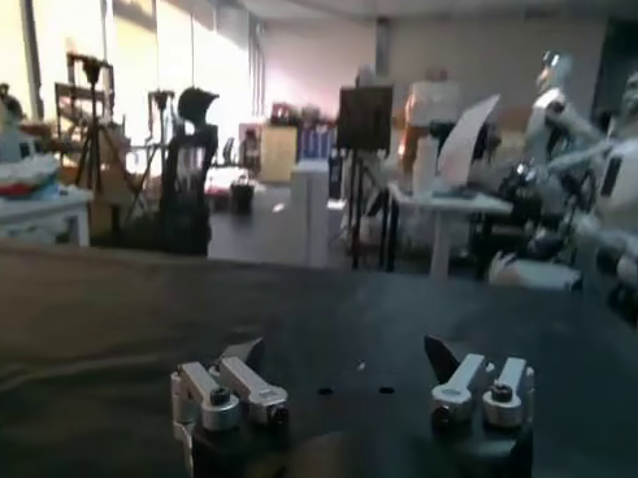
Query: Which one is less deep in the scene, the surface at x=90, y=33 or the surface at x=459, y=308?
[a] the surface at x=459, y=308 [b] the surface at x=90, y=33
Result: [a]
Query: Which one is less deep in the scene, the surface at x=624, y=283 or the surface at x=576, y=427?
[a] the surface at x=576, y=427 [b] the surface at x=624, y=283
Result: [a]
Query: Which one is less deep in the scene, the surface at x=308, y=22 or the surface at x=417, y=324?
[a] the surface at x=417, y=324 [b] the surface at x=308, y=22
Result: [a]
